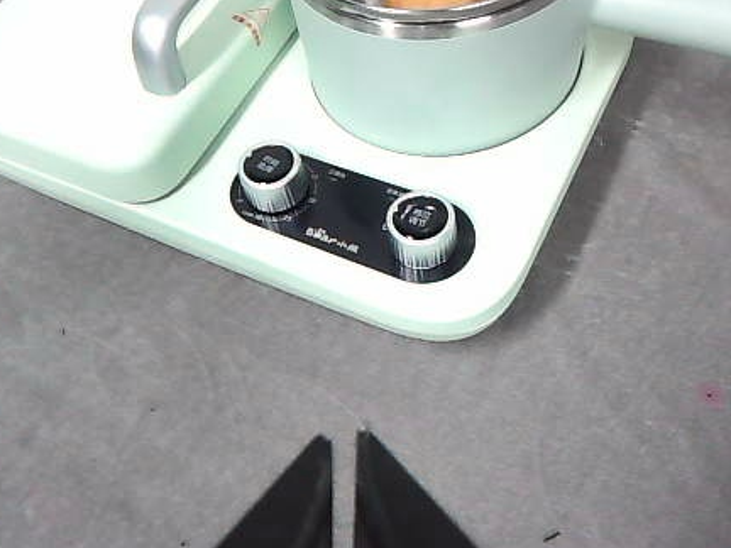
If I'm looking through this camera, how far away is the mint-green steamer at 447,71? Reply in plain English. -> Measured from the camera, the mint-green steamer at 447,71 is 35 cm away.
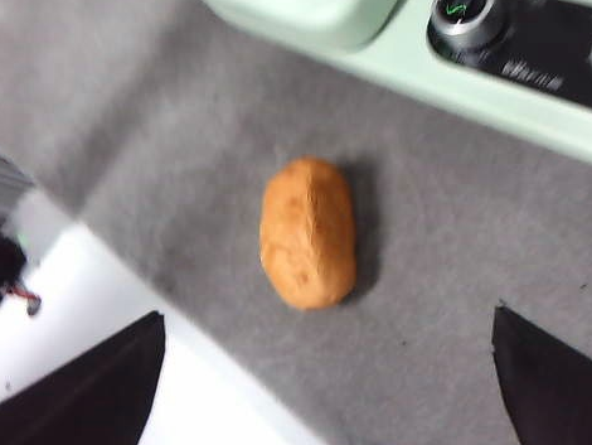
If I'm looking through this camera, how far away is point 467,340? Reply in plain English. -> Measured from the camera, point 467,340 is 31 cm away.
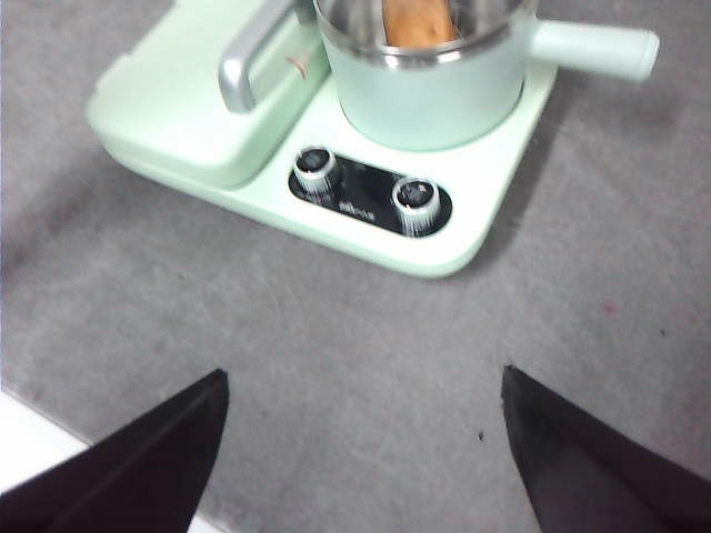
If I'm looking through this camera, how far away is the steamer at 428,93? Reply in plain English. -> Measured from the camera, the steamer at 428,93 is 34 cm away.
